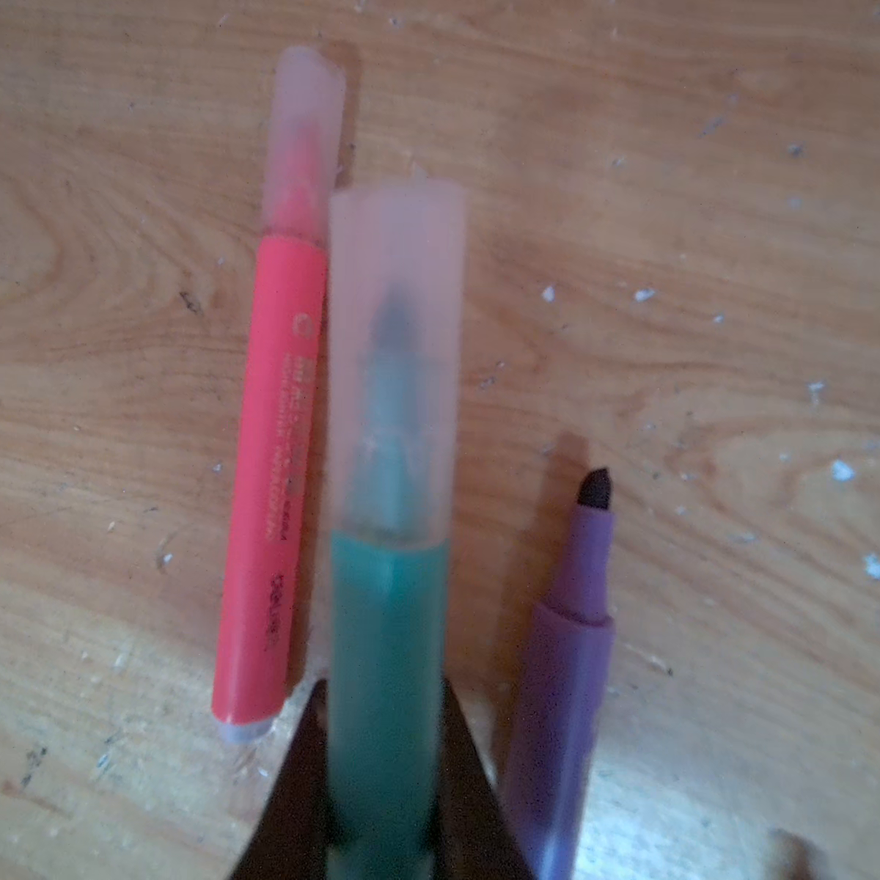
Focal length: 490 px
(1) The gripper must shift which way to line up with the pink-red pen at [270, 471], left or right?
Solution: Left, judging by the image.
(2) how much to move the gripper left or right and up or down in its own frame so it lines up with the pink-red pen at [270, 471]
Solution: The gripper should go 1.9cm left and 3.3cm up.
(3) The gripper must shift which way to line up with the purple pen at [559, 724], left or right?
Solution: Right, judging by the image.
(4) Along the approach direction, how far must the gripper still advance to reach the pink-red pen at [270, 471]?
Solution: 2.6cm ahead.
